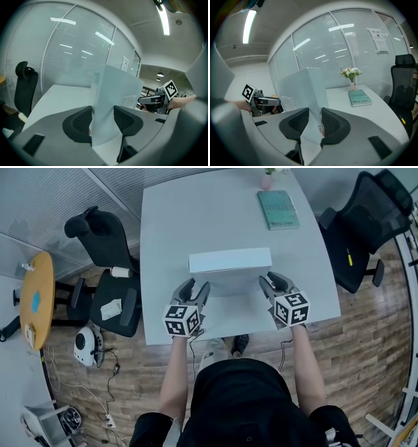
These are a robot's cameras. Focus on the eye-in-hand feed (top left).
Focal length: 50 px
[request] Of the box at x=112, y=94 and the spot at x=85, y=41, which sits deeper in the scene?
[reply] the spot at x=85, y=41
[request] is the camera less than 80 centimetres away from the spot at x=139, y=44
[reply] nope
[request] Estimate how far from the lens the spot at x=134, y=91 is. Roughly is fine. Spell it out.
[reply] fourteen centimetres
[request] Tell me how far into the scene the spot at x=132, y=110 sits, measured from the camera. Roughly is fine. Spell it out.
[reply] seven centimetres
